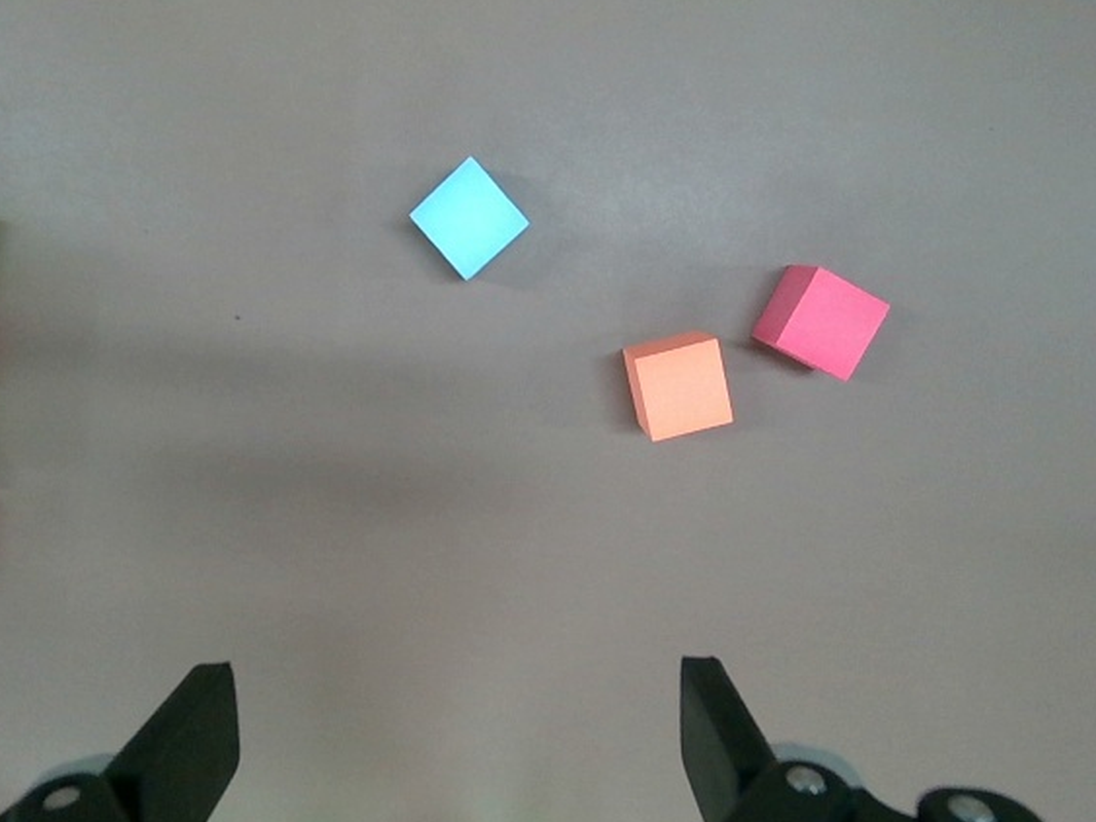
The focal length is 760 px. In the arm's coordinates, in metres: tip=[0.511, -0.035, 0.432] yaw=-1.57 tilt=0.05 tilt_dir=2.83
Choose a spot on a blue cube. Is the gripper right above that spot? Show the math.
Blue cube: at (468, 215)
Going straight down, the gripper lands at: (498, 384)
Gap right in the picture ≈ -0.017 m
Gap up in the picture ≈ 0.126 m
Picture right, in the arm's axes = (cos(yaw), sin(yaw)) = (cos(-1.57), sin(-1.57)) = (0.001, -1.000)
Picture up, in the arm's axes = (-sin(yaw), cos(yaw)) = (1.000, 0.001)
Move = gap right * picture right + gap up * picture up = -0.017 * (0.001, -1.000) + 0.126 * (1.000, 0.001) = (0.126, 0.017) m
Target = tip + move = (0.511, -0.035) + (0.126, 0.017) = (0.637, -0.018) m
Distance to move = sqrt(0.126^2 + 0.017^2) = 0.127 m
Lined up (within 0.02 m)? 0.127 >= 0.02, so no
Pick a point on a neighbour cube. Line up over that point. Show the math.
Neighbour cube: at (680, 386)
Going straight down, the gripper lands at: (498, 384)
Gap right in the picture ≈ 0.131 m
Gap up in the picture ≈ 0.006 m
Picture right, in the arm's axes = (cos(yaw), sin(yaw)) = (cos(-1.57), sin(-1.57)) = (0.001, -1.000)
Picture up, in the arm's axes = (-sin(yaw), cos(yaw)) = (1.000, 0.001)
Move = gap right * picture right + gap up * picture up = 0.131 * (0.001, -1.000) + 0.006 * (1.000, 0.001) = (0.006, -0.131) m
Target = tip + move = (0.511, -0.035) + (0.006, -0.131) = (0.517, -0.166) m
Distance to move = sqrt(0.006^2 + (-0.131)^2) = 0.131 m
Lined up before the move (within 0.02 m)? 0.131 >= 0.02, so no
